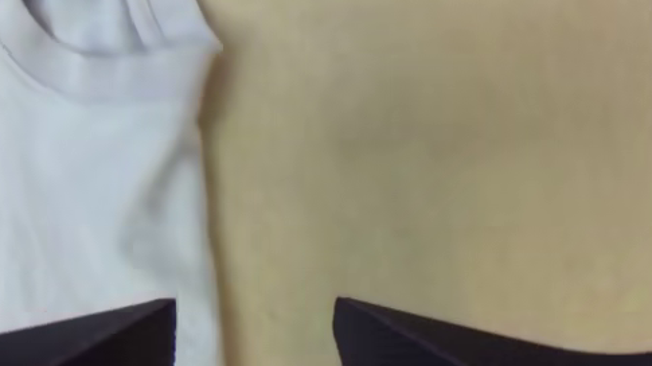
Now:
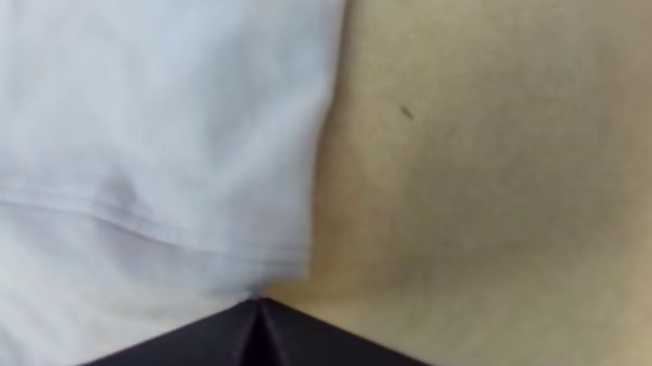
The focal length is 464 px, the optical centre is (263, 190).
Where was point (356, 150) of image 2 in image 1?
[250, 345]
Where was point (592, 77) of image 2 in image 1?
[395, 250]
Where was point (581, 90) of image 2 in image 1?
[389, 262]
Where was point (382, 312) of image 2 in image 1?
out of view
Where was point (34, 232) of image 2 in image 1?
out of view
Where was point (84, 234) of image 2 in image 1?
out of view
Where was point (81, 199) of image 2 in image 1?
out of view
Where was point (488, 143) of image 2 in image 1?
[331, 318]
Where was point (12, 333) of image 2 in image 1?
out of view
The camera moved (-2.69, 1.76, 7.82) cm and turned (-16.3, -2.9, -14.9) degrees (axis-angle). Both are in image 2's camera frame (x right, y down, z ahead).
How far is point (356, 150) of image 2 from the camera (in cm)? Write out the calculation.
Same point in image 1: (250, 345)
Lens distortion: too large to triangulate
Estimated depth: about 10.8 cm
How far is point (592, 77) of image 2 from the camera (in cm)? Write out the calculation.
Same point in image 1: (395, 250)
Lens distortion: too large to triangulate
Estimated depth: about 9.7 cm
